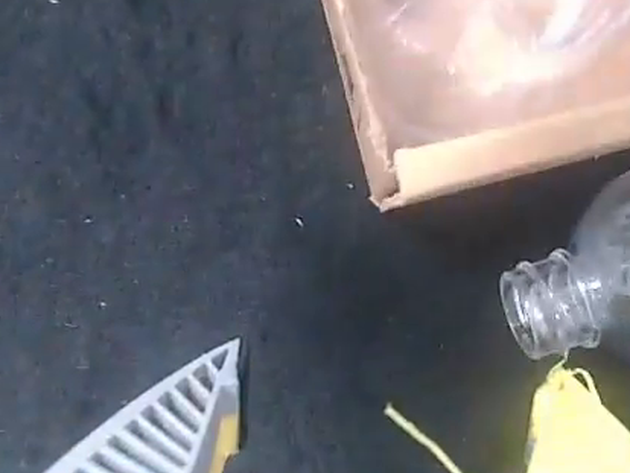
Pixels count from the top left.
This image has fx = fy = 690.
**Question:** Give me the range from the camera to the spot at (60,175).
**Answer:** 16.6 cm.

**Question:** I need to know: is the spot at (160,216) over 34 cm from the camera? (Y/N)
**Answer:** N.

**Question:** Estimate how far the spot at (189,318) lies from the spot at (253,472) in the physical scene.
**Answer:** 3.9 cm.

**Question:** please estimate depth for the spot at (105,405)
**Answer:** 16.2 cm.

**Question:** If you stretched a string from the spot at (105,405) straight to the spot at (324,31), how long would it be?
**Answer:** 10.2 cm.

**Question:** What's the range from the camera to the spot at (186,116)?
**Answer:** 16.5 cm.

